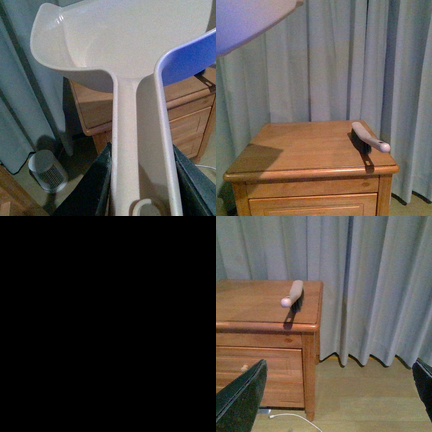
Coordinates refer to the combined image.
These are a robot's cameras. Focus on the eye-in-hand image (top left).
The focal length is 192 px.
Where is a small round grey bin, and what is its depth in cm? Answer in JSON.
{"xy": [46, 166], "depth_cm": 81.9}
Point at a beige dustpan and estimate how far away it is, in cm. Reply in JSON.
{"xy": [127, 43], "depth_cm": 21.8}
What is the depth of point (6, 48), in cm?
66.3
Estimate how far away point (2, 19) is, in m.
0.63
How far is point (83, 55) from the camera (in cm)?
23.3
